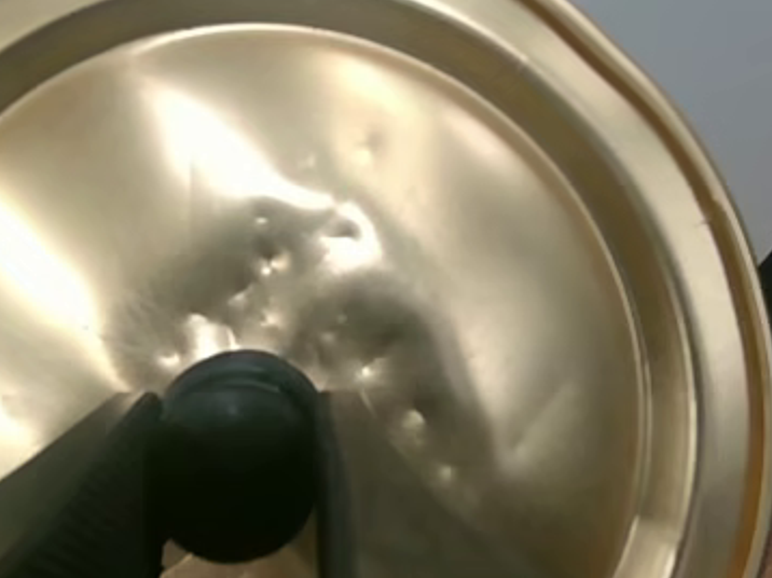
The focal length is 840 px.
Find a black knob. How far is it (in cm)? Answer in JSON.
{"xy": [238, 453], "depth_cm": 11.8}
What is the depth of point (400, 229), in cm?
14.6
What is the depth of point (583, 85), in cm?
14.3
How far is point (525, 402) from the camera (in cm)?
14.5
